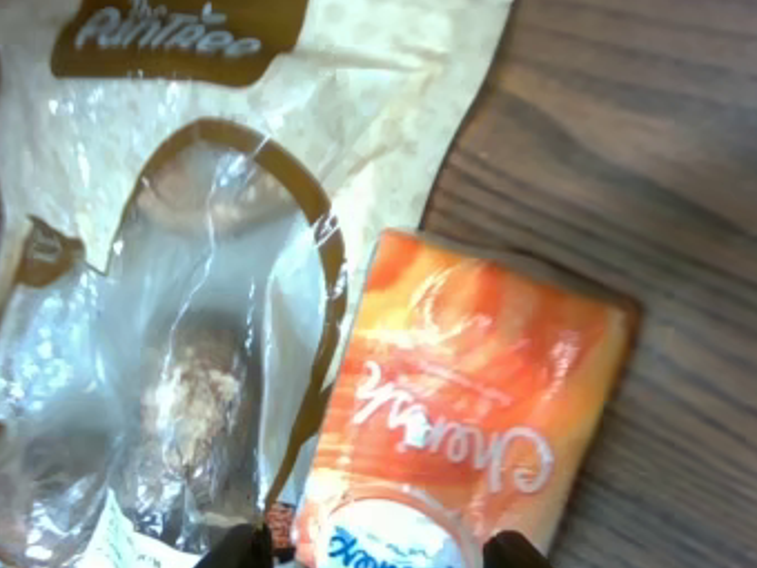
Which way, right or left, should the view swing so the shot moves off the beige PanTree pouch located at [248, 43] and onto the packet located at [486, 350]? Right
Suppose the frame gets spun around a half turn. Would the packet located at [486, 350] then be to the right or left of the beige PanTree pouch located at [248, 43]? Left
